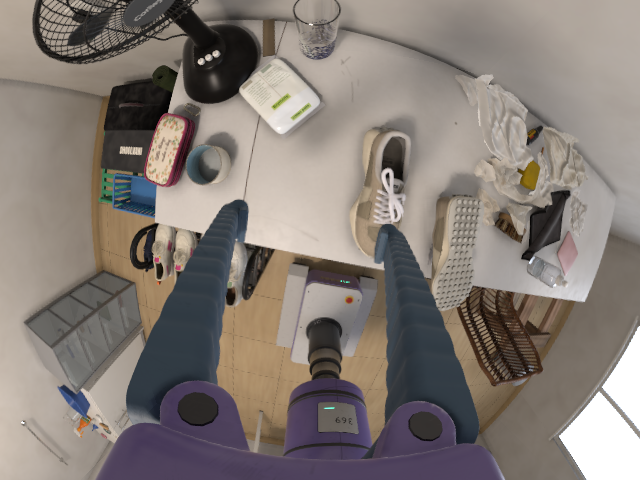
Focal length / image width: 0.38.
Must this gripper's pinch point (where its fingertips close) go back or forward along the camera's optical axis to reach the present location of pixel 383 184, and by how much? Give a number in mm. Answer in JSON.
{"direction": "forward", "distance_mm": 112}

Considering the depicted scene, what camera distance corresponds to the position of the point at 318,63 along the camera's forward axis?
1.406ft

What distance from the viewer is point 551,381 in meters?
1.45

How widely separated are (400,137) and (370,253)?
24.6 centimetres

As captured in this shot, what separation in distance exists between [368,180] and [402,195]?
0.07m

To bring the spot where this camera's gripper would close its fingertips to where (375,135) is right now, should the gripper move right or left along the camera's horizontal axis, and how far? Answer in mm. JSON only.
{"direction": "right", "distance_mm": 120}

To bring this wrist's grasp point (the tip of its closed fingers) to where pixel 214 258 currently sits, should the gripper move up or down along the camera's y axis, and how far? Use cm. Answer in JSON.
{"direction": "down", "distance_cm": 2.4}

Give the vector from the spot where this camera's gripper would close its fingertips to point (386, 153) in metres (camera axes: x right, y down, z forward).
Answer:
(0.145, -0.163, 0.158)

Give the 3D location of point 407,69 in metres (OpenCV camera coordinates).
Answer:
(0.198, -0.387, 0.429)

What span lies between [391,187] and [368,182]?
57mm

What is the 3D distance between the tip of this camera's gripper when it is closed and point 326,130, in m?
0.28

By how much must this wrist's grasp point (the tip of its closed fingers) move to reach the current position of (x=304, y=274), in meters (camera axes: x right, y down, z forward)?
(-0.073, 0.197, 0.978)

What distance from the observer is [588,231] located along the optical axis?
537 millimetres

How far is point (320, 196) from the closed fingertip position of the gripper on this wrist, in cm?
22.4

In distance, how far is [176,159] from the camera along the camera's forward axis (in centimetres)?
43.8

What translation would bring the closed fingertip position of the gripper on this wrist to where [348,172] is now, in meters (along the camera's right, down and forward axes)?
(0.070, -0.130, 0.195)

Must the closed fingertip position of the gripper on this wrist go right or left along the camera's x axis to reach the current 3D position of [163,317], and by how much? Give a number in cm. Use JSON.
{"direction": "left", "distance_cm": 4.7}

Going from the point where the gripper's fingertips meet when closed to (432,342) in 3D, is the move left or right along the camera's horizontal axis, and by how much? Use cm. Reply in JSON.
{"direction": "right", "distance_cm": 5.4}

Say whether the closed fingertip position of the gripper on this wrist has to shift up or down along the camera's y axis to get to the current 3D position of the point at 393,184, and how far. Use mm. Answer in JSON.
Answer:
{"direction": "up", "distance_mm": 84}

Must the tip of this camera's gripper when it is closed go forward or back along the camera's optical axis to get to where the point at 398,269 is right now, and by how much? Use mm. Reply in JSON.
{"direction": "back", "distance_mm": 137}
